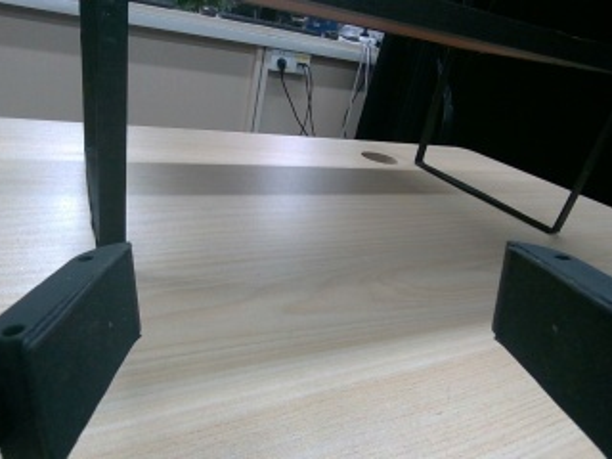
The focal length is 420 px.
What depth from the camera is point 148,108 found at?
4.670ft

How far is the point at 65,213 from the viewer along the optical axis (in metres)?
0.32

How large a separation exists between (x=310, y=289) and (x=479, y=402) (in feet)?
0.37

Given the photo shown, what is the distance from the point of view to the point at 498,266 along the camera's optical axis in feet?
1.17

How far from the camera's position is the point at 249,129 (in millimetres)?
1643

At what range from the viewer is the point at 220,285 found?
257 millimetres

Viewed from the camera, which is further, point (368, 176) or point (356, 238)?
point (368, 176)

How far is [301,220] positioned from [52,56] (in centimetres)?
125.4

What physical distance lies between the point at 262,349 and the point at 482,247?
26.1 centimetres

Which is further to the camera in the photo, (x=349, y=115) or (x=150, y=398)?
(x=349, y=115)

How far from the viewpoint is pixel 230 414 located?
0.566ft

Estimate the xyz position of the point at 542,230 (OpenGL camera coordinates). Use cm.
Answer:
(26.1, -0.1, -47.4)

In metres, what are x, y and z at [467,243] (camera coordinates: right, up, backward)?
(0.150, -0.013, -0.395)

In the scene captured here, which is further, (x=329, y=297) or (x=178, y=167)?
(x=178, y=167)

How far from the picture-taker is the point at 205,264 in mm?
276

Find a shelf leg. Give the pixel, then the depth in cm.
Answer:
(106, 123), 20.4 cm

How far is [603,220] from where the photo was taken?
0.56 meters

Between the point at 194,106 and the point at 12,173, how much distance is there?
3.971 ft
